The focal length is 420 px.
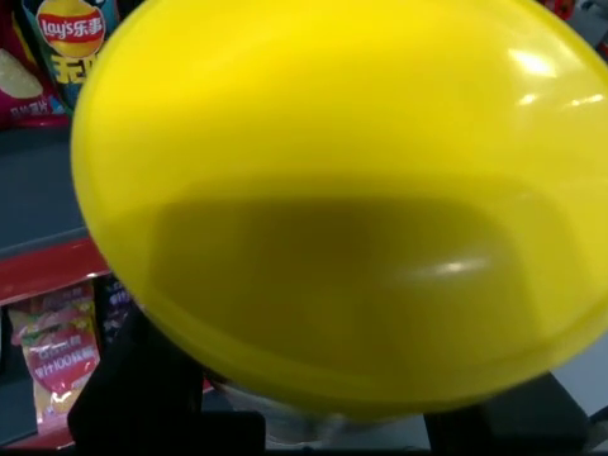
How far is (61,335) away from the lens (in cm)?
66.2

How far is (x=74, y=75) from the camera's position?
1.021ft

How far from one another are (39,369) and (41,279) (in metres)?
0.389

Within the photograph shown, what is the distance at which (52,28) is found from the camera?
28.3 cm

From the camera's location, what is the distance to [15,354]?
0.661 metres

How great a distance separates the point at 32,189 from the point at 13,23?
0.649ft

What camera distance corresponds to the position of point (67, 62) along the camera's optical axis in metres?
0.303

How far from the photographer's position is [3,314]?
0.695 meters

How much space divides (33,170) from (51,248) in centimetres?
11.2

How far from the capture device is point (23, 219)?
14.16 inches

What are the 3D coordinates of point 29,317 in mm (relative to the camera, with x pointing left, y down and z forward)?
(482, 157, 684)

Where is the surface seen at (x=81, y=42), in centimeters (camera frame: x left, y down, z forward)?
(16.4, -13.8, 29.4)

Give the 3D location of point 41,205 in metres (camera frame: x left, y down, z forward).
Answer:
(0.249, -0.021, 0.372)

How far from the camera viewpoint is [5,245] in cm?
33.8

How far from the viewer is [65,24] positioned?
11.13 inches

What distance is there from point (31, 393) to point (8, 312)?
0.532 ft

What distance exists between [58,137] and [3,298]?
18.9 centimetres
